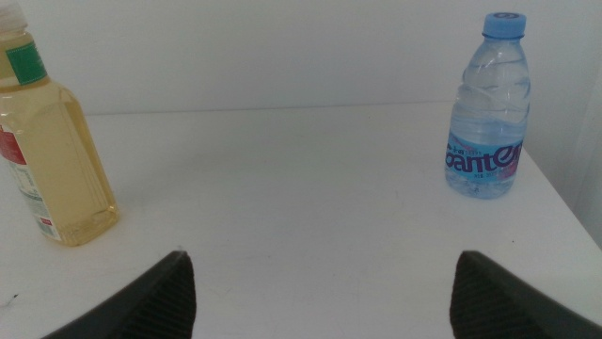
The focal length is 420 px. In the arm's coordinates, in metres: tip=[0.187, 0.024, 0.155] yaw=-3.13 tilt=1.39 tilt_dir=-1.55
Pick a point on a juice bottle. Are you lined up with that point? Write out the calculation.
Juice bottle: pixel (48, 160)
Spot straight below the gripper: below the picture
Offset right in the picture: about -0.212 m
Offset up in the picture: about 0.209 m
Picture right, in the arm's axes = (cos(yaw), sin(yaw)) = (cos(-3.13), sin(-3.13)) = (-1.000, -0.012)
Picture up, in the arm's axes = (-sin(yaw), cos(yaw)) = (0.012, -1.000)
Move = offset right * picture right + offset up * picture up = -0.212 * (-1.000, -0.012) + 0.209 * (0.012, -1.000) = (0.215, -0.206) m
Goal = tip + move = (0.187, 0.024) + (0.215, -0.206) = (0.402, -0.182) m
Distance to move = sqrt(0.215^2 + (-0.206)^2) = 0.298 m
Lined up (within 0.02 m)? 0.298 >= 0.02, so no
